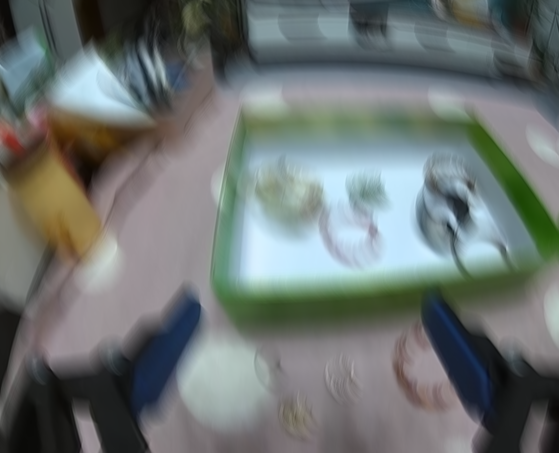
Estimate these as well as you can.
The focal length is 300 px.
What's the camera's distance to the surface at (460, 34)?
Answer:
About 135.2 centimetres.
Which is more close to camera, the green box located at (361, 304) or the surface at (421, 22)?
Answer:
The green box located at (361, 304).
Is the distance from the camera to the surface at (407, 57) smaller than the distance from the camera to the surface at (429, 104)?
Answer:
Nope.
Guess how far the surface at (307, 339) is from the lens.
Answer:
About 22.1 centimetres.
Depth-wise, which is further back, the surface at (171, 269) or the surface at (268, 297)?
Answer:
The surface at (171, 269).
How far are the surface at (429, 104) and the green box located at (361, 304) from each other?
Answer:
About 41.2 centimetres.
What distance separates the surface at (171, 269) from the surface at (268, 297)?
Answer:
About 13.5 centimetres.
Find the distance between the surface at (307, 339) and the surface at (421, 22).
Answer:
About 190.9 centimetres.
